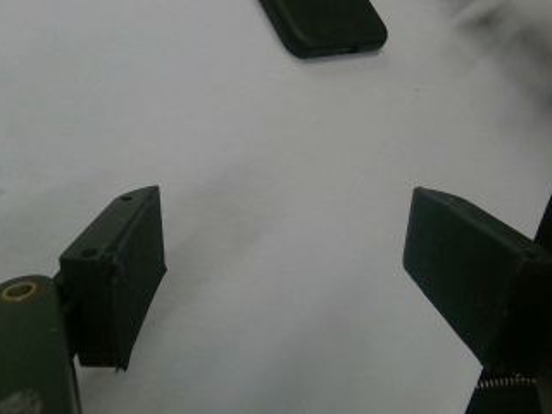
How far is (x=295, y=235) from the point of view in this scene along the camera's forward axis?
6.43 inches

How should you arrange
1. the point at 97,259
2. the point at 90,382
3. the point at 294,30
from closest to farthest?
the point at 97,259
the point at 90,382
the point at 294,30

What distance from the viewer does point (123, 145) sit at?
143 millimetres

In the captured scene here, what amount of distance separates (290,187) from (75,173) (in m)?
0.090

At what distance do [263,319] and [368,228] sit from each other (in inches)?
2.81

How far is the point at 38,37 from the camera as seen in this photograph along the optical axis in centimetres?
14.3

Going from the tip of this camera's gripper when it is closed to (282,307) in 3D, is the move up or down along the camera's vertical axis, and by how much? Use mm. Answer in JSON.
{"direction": "down", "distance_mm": 38}

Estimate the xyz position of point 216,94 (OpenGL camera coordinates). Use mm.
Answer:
(-28, 52, -172)

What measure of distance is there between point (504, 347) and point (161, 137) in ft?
0.431

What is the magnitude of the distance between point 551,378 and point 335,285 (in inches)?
3.75

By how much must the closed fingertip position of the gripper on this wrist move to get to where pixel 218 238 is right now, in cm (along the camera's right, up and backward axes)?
(-2.4, -1.1, -3.4)

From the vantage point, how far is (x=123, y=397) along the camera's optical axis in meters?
0.113

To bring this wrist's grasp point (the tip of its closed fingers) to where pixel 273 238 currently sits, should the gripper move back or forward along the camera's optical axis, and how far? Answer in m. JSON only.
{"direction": "forward", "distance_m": 0.046}

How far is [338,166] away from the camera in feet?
0.624

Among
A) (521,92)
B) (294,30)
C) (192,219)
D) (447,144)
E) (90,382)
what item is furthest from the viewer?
(521,92)

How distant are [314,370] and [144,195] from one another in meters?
0.097

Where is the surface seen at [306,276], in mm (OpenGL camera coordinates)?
(12, -29, -158)

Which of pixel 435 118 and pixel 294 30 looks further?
pixel 435 118

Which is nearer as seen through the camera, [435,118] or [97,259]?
[97,259]

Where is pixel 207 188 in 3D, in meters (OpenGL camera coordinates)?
(-0.028, 0.007, -0.153)

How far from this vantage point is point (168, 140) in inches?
6.00

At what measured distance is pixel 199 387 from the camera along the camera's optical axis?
0.124m

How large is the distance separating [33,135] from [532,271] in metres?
0.151

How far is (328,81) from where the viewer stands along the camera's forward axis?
0.689 ft

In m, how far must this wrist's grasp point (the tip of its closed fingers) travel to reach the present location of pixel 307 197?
0.064

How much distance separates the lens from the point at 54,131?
13.2 cm
